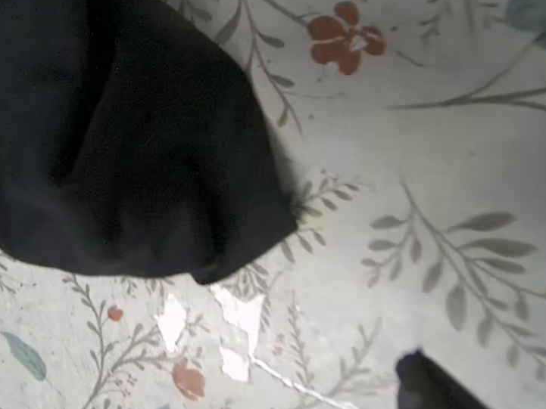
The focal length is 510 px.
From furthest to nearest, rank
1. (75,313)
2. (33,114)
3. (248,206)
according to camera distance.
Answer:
1. (75,313)
2. (248,206)
3. (33,114)

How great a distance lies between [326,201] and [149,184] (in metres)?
0.05

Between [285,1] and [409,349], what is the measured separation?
9.5cm

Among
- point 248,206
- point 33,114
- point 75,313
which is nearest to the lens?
point 33,114

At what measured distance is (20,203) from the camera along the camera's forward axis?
0.14 metres

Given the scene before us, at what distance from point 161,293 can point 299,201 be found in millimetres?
58

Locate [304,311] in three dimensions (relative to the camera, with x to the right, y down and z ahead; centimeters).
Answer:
(0.7, 2.8, 16.6)

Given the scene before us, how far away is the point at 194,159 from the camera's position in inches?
5.87

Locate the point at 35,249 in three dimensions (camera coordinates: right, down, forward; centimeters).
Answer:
(-7.5, 1.4, 15.4)

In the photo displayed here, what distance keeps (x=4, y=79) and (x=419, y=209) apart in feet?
0.40

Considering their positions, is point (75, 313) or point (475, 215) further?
point (75, 313)

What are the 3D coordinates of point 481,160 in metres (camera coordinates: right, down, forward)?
(0.050, -0.012, 0.142)

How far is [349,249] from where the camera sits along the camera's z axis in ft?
0.52

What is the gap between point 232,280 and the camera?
0.557 feet

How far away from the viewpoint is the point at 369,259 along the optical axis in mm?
156

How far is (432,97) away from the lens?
14.1 cm

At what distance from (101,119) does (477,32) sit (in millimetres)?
98

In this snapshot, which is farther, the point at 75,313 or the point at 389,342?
the point at 75,313

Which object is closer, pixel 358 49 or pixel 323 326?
pixel 358 49

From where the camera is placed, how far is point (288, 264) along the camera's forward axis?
0.16 m

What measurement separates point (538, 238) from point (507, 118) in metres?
0.03

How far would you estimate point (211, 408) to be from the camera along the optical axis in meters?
0.18

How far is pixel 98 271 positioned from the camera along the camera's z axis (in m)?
0.15
